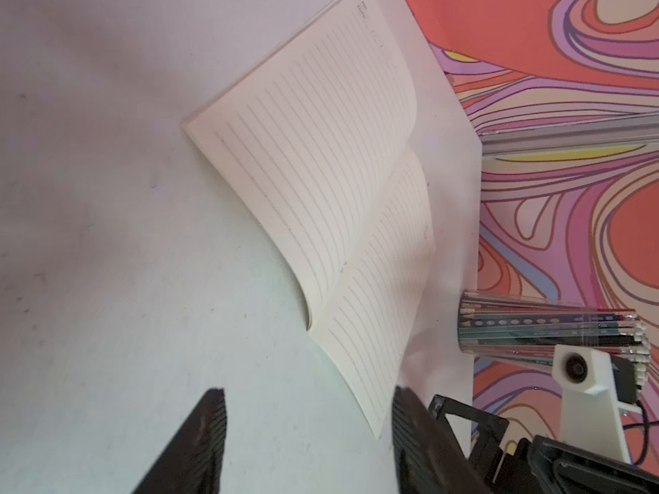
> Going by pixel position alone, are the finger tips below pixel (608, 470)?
Nope
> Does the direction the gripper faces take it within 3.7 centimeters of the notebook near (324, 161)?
Yep
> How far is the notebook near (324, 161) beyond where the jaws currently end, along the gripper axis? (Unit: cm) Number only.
14.9
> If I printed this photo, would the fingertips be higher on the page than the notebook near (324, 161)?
Nope
